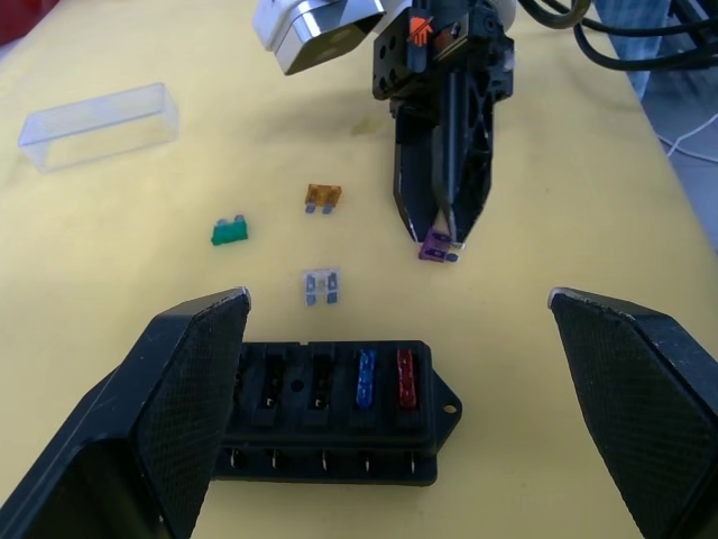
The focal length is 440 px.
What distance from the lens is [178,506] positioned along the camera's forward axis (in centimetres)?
6.7

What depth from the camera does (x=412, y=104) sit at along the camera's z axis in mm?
227

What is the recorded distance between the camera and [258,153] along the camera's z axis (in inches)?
11.17

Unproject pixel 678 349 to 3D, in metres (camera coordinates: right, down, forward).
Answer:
(0.050, 0.014, 0.069)

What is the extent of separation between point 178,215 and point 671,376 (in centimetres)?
25.0

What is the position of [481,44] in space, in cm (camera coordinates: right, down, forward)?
(4.9, -8.7, 17.7)

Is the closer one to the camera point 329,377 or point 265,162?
point 329,377

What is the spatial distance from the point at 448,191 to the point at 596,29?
0.221 metres

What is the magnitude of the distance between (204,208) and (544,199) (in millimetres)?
187

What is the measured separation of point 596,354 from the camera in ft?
0.269

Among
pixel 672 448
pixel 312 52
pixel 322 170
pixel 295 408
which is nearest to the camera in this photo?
pixel 672 448

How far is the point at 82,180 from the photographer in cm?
29.3

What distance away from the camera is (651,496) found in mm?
66

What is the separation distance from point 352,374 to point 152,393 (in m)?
0.097

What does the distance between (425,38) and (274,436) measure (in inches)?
6.73

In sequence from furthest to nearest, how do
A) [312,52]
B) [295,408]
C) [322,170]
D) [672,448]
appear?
[322,170] → [312,52] → [295,408] → [672,448]

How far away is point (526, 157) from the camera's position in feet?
0.811

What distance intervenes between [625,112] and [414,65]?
151 millimetres

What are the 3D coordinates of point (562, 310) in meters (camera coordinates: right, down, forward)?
(0.044, 0.011, 0.096)

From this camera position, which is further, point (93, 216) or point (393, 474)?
point (93, 216)

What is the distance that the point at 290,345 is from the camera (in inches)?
6.39

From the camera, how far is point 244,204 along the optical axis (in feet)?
0.839

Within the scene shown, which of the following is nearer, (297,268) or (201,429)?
(201,429)
